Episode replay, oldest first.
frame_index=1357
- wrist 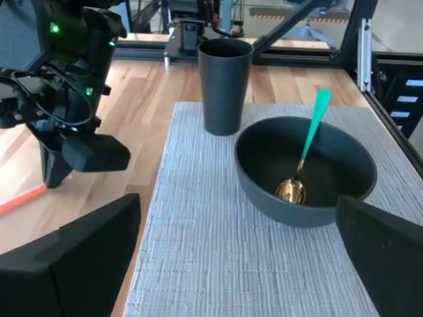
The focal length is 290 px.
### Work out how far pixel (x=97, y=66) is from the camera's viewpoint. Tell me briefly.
It's about 308 mm away.

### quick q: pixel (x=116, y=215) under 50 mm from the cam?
No.

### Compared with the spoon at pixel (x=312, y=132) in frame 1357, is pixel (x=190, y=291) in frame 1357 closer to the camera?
Yes.

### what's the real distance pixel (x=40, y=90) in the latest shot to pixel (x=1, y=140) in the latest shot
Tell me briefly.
219 mm

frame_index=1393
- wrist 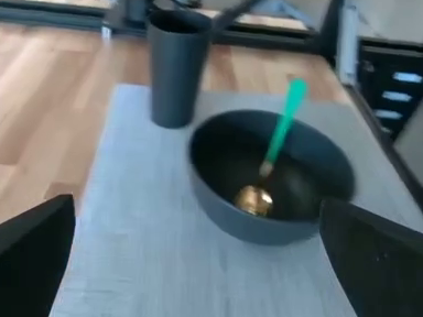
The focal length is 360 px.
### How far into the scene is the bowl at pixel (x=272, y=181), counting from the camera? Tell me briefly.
Around 385 mm.

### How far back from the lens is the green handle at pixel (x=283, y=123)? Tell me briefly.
The depth is 368 mm.

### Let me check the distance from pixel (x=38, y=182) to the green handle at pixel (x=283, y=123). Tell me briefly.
Somewhere around 260 mm.

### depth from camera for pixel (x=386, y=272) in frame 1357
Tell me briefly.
It's about 79 mm away.

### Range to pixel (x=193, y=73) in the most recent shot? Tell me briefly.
Close to 411 mm.

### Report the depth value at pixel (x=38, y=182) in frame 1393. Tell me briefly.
It's roughly 358 mm from the lens.

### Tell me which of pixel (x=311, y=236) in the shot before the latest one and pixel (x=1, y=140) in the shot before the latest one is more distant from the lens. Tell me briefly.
Pixel (x=1, y=140) in the shot before the latest one lies farther out.

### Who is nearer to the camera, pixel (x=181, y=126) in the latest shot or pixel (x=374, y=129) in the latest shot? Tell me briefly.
The nearer one is pixel (x=181, y=126) in the latest shot.

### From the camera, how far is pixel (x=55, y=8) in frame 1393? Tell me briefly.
Roughly 677 mm from the viewpoint.

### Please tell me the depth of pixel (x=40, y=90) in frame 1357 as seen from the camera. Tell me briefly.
I'd estimate 289 mm.

